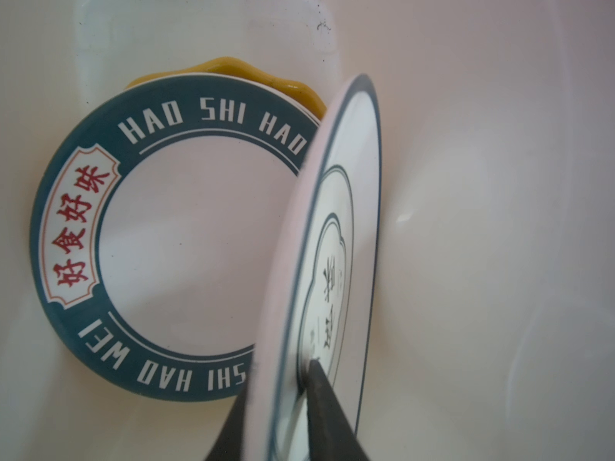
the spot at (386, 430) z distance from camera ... 162 mm
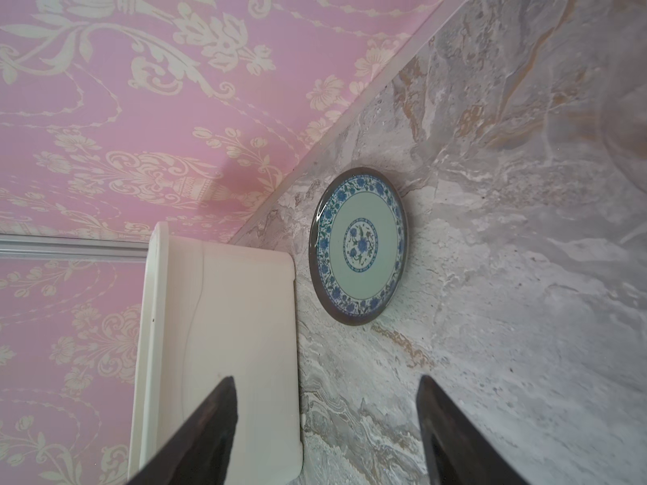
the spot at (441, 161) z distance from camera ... 224 mm
